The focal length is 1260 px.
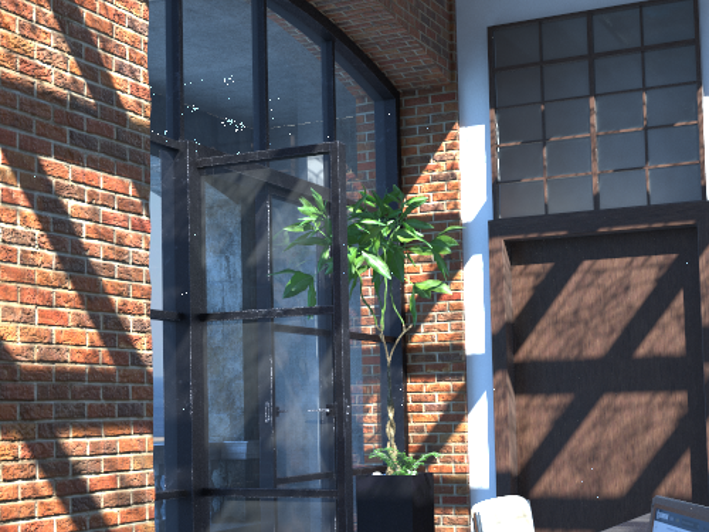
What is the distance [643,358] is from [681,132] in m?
1.39

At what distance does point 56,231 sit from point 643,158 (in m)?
4.46

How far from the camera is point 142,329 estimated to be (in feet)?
15.9

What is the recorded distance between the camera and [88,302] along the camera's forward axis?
4.55 metres

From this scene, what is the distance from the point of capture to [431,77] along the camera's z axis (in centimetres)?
830

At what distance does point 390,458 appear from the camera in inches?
261

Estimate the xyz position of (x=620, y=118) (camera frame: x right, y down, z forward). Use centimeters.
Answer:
(164, -91, 790)

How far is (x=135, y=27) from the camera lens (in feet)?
16.3

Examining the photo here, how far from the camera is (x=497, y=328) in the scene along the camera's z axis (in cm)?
805

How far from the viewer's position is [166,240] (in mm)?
5928

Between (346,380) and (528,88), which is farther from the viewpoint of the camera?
(528,88)

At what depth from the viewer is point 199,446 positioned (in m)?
5.91

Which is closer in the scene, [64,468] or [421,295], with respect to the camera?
[64,468]

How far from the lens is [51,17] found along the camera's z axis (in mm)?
4479

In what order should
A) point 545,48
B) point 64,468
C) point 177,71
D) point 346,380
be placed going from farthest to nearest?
point 545,48
point 177,71
point 346,380
point 64,468

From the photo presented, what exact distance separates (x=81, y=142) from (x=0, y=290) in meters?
0.73

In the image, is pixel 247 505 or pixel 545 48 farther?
pixel 545 48

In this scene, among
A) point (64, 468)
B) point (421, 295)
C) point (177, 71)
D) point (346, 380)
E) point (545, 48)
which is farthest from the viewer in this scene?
point (545, 48)

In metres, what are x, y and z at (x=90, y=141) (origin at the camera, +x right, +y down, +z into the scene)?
(-0.98, -0.46, 4.63)

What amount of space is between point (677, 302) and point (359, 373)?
1984 mm

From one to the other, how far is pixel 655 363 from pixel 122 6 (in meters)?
4.28

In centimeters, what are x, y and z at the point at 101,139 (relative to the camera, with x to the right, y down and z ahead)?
(-95, -47, 470)

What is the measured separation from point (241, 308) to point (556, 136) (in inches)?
117
